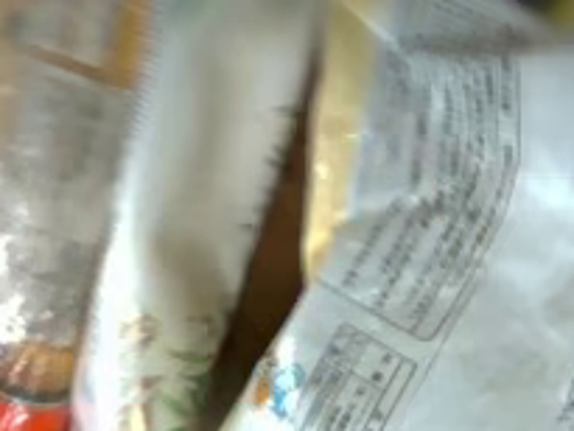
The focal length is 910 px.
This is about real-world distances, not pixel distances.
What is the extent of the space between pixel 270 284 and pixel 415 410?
8.2 centimetres

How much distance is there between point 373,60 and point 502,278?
0.06 metres

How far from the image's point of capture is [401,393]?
19.7cm

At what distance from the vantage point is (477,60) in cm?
18.7

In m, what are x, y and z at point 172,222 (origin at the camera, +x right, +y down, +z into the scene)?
(-0.029, 0.002, 0.236)

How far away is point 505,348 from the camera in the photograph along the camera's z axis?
191mm

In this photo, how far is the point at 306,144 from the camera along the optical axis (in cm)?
26.2

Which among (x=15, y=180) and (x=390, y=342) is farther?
(x=15, y=180)

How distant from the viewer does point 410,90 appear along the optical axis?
0.20 m

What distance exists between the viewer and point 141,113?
22.8cm

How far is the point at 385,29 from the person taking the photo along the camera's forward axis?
0.20 metres

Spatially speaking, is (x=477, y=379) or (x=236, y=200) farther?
(x=236, y=200)

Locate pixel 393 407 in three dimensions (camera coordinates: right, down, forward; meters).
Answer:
(0.023, 0.042, 0.198)

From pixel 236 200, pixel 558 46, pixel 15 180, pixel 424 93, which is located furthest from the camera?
pixel 15 180

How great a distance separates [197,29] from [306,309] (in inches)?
2.86

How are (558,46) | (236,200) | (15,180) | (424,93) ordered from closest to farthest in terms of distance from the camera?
(558,46) → (424,93) → (236,200) → (15,180)

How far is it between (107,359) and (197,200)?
4.7 cm

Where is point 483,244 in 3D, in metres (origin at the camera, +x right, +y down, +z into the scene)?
(0.043, 0.006, 0.198)

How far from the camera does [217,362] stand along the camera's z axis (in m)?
0.28

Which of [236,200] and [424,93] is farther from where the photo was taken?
[236,200]

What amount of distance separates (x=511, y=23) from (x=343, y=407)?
90 mm

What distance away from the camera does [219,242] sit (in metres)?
0.25

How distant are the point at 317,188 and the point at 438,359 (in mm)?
48
